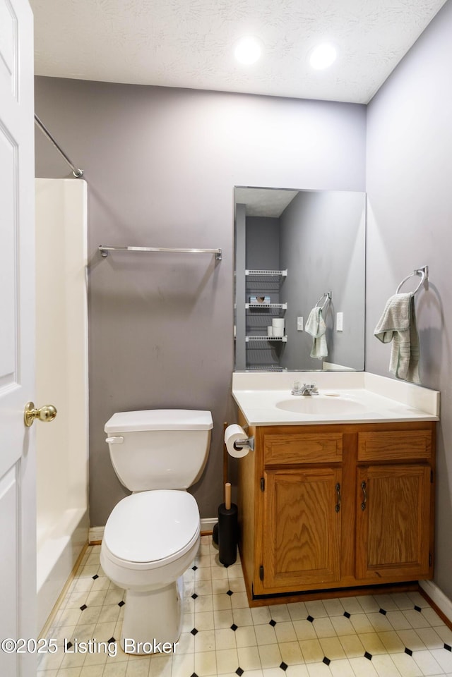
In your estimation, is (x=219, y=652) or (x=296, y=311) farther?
(x=296, y=311)

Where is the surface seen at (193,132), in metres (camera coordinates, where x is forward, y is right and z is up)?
(1.76, -0.18, 1.15)

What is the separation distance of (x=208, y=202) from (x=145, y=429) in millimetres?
1281

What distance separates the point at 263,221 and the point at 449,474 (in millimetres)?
1508

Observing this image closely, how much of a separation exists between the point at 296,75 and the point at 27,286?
5.71 ft

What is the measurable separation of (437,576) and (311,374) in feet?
3.42

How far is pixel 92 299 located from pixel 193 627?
1.58m

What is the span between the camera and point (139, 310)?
1.76 meters

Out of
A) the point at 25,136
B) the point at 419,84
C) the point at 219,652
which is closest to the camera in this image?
the point at 25,136

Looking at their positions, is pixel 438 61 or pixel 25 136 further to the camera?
pixel 438 61

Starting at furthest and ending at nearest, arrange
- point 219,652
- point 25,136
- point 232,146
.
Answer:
point 232,146 > point 219,652 > point 25,136

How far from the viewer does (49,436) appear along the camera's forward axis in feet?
5.63

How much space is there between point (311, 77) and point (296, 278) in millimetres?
1054

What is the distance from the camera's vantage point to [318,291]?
6.14 feet

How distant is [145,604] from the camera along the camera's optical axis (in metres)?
1.19

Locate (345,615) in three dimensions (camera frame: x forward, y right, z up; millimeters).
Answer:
(1325, 505, -1168)

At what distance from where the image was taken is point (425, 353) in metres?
1.44

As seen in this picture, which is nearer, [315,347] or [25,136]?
[25,136]

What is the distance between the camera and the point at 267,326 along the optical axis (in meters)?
1.83

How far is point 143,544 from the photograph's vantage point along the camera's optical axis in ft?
3.71

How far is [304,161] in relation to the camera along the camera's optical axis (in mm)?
1842

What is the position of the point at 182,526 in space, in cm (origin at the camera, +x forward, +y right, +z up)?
(123, -17, -74)

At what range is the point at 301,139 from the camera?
183cm
